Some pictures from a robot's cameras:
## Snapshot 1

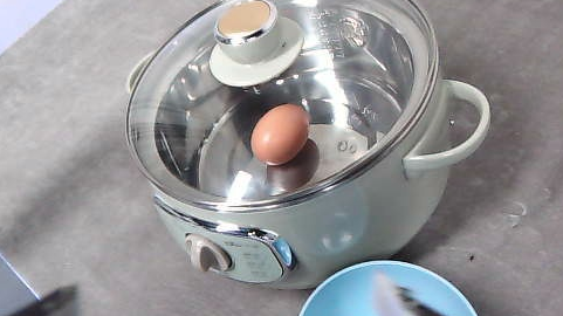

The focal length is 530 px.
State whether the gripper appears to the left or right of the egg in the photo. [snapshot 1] left
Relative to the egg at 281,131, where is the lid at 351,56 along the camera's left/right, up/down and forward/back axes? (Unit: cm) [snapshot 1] 6.1cm to the right; 6.5cm up; 1.5cm forward
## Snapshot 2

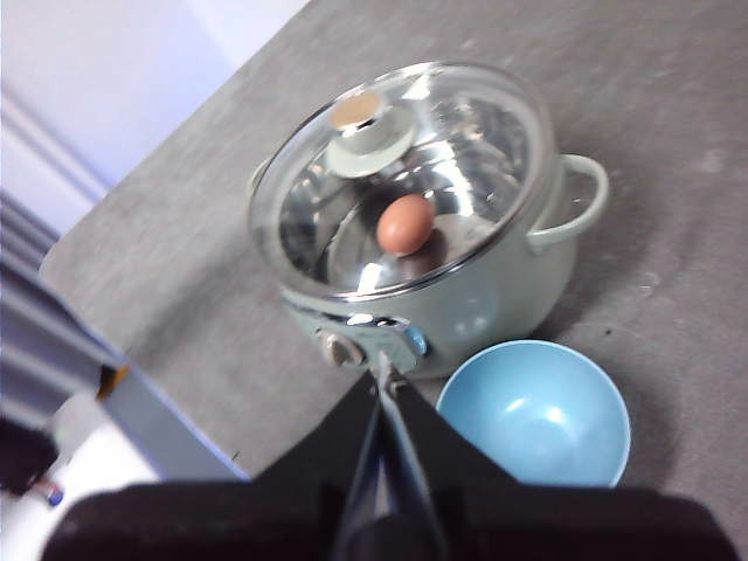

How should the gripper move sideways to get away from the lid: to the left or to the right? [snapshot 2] left
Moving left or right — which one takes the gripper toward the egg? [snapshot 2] right
